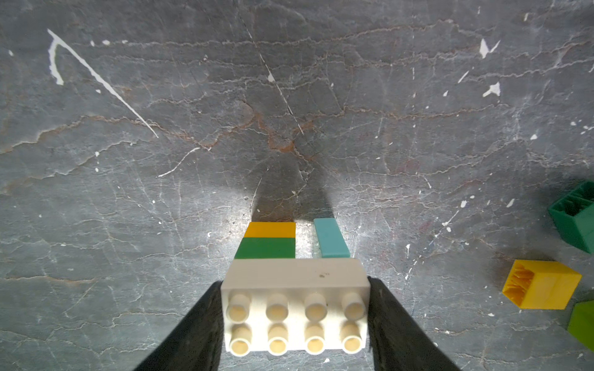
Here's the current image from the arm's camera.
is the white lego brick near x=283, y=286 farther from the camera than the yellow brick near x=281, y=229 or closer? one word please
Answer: Closer.
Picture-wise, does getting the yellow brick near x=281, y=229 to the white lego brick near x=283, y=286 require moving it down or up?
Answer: Down.
